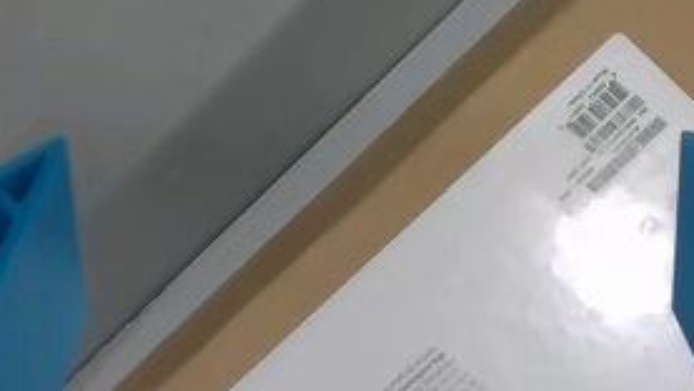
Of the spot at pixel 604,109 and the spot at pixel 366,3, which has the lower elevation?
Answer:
The spot at pixel 366,3
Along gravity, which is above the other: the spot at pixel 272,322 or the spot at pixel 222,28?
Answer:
The spot at pixel 272,322
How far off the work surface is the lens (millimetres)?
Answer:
Around 383 millimeters
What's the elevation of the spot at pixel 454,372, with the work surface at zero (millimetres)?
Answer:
Around 61 millimeters
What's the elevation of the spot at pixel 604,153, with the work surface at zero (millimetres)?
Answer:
Around 61 millimeters
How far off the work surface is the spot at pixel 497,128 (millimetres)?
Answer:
Around 60 millimeters
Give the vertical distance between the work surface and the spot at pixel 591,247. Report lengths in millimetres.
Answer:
Around 61 millimeters
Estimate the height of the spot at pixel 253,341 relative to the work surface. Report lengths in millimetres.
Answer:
Around 59 millimeters
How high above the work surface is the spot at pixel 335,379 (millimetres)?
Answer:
Around 60 millimeters
